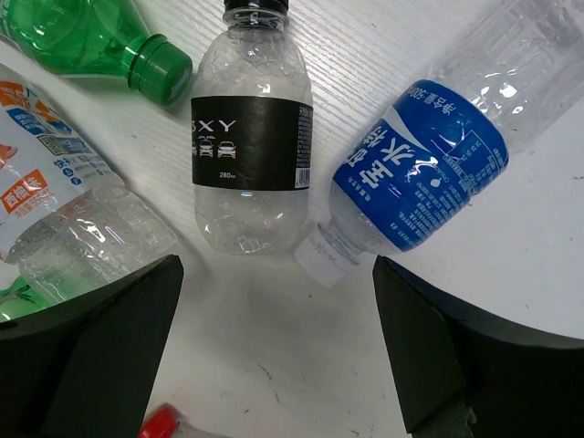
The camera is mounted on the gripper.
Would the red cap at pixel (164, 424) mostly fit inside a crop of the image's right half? No.
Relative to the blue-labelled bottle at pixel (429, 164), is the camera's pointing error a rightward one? No.
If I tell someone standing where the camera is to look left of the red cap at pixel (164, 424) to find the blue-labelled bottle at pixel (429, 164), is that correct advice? No.
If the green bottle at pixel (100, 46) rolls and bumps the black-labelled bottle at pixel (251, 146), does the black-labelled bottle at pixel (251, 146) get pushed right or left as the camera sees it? Right.
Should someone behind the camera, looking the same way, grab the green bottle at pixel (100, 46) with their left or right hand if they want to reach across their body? Right.
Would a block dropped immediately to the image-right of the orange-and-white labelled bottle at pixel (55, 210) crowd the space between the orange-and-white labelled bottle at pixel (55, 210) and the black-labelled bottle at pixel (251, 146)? Yes.
